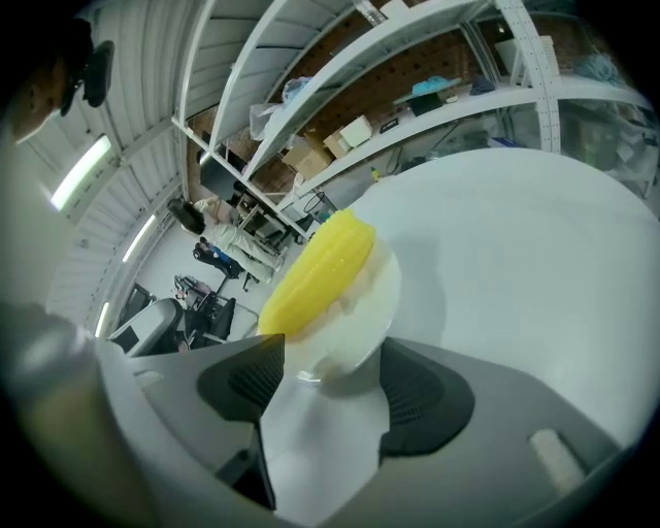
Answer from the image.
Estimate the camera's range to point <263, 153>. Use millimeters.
881

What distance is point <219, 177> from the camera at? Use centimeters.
158.6

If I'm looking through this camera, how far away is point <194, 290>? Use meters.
2.052

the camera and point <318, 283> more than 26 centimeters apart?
no

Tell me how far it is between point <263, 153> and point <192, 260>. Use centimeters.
512.5

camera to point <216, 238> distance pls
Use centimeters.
152.5

